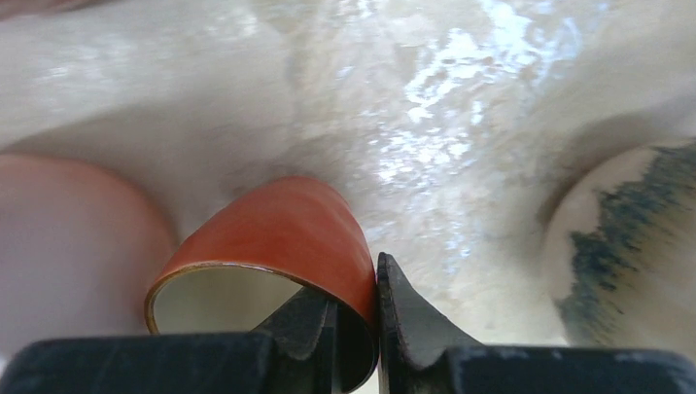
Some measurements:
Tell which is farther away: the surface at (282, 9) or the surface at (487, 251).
surface at (487, 251)

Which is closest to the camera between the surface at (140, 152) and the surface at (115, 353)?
surface at (115, 353)

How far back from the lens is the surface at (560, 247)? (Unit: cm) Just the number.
15.2

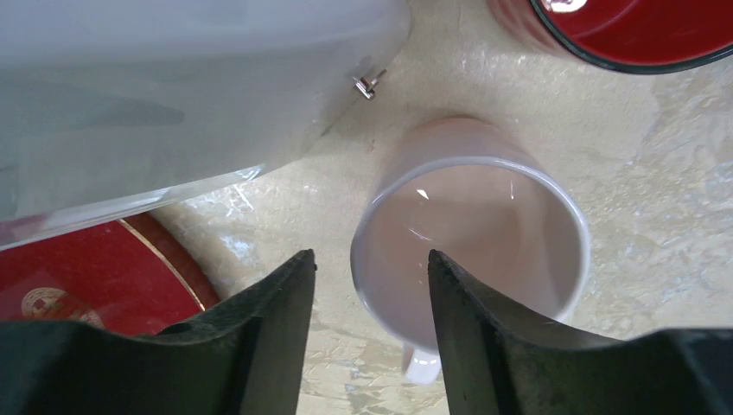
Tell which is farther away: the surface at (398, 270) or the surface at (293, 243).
surface at (293, 243)

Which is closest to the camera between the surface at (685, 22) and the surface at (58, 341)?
surface at (58, 341)

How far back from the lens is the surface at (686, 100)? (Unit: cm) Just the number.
18.6

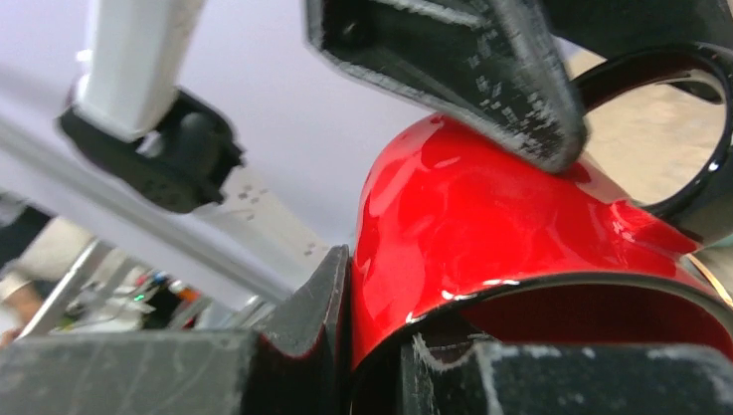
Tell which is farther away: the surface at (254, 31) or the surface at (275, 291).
surface at (275, 291)

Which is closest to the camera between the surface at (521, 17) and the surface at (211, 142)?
surface at (521, 17)

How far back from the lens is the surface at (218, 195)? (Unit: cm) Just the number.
40.6

